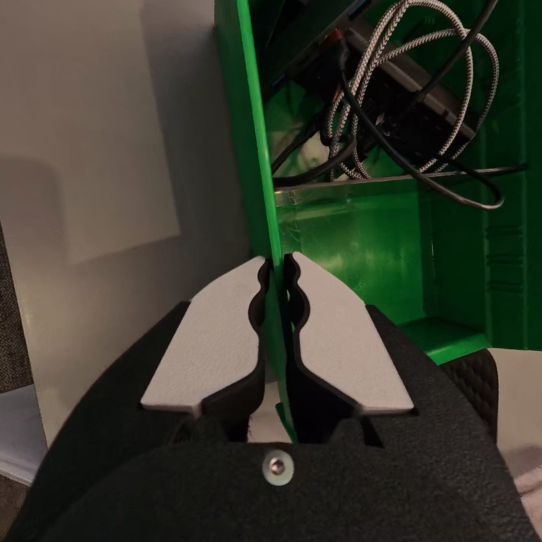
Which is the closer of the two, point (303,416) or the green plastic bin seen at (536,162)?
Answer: point (303,416)
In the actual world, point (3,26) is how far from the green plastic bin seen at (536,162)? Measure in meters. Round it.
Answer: 0.35 m
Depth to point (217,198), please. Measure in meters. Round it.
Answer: 0.21 m
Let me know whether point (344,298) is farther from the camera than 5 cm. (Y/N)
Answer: Y
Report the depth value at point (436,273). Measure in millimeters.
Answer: 264 mm
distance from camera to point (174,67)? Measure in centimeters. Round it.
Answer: 19 cm
